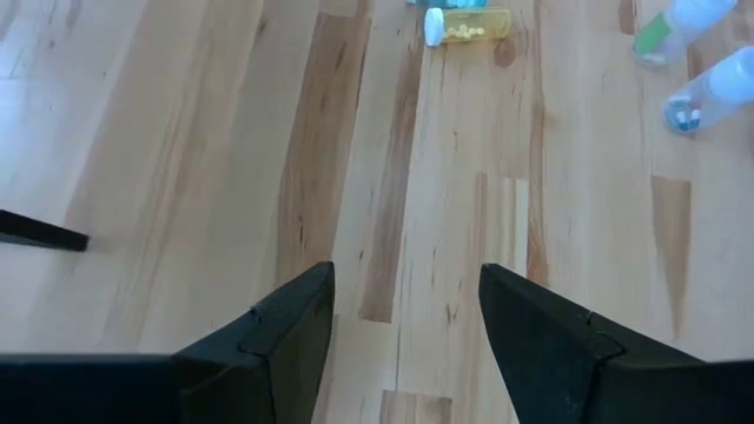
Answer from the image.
Q: After a horizontal flip of this frame, like a selfie preview, where would the white-capped bottle at (713, 95) appear: right or left?
A: left
Q: An arrow in the image starts at the yellow bottle at (454, 25) and ends at the cap at (732, 74). Ignoring vertical movement, which way does it point, right or left?
A: right
